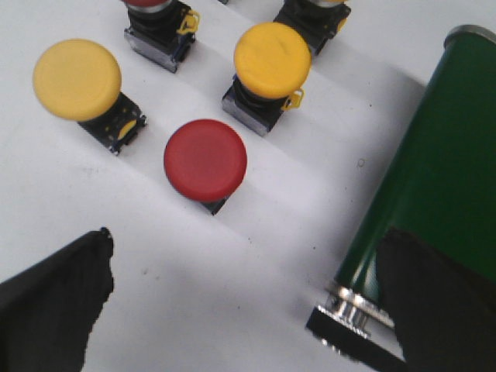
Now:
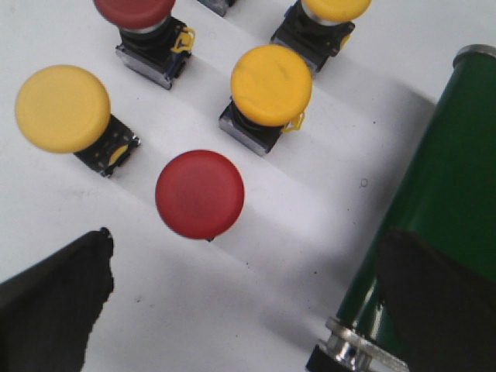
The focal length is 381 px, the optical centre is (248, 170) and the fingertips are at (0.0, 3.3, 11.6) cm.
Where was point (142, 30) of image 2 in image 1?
[150, 9]
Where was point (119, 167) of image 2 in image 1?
[127, 145]
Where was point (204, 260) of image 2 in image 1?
[207, 235]
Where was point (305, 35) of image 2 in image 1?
[304, 17]
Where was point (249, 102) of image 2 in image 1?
[251, 75]
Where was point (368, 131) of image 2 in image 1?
[364, 113]
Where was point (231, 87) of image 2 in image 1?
[234, 63]
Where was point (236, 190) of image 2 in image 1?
[239, 157]
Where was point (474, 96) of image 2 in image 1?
[463, 73]
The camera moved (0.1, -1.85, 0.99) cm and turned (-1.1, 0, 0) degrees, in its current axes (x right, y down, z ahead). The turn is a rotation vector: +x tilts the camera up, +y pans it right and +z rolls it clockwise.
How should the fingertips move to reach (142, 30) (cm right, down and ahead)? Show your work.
Same point in image 1: (150, 9)
Lens distortion: small
With the camera's turn undone = (150, 9) rotated by (1.1, 0, 0) degrees = (149, 0)
Disparity in y = 0 - 30 = -30 px
Pixels from centre = 0 - 170 = -170 px
Depth = (focal length · move down - pixels from centre · move ahead) / disparity = (381 · (-1.85) - (-170) · 0.99) / (-30) = (-704.85 - (-168.3)) / (-30) = -536.55 / (-30) = 17.9 cm
Right of the camera = (x - centre x) · depth / focal length = (142 - 248) · 17.9 / 381 = -5.0 cm
Down from the camera = (y - centre y) · depth / focal length = (30 - 170) · 17.9 / 381 = -6.6 cm
Offset = (right, down, depth) - fingertips = (-5.0, -6.6, 17.9) - (0.0, 3.3, 11.6) = (-5.0, -9.9, 6.3) cm
Between the fingers? no
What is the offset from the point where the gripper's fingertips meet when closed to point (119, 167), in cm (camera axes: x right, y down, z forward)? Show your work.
Same point in image 1: (127, 145)
Lens distortion: small
With the camera's turn undone = (127, 145) rotated by (1.1, 0, 0) degrees = (127, 138)
Disparity in y = 138 - 167 = -29 px
Pixels from centre = 138 - 170 = -32 px
Depth = (focal length · move down - pixels from centre · move ahead) / disparity = (381 · (-1.85) - (-32) · 0.99) / (-29) = (-704.85 - (-31.68)) / (-29) = -673.17 / (-29) = 23.2 cm
Right of the camera = (x - centre x) · depth / focal length = (119 - 248) · 23.2 / 381 = -7.9 cm
Down from the camera = (y - centre y) · depth / focal length = (167 - 170) · 23.2 / 381 = -0.2 cm
Offset = (right, down, depth) - fingertips = (-7.9, -0.2, 23.2) - (0.0, 3.3, 11.6) = (-7.9, -3.5, 11.6) cm
Between the fingers? no
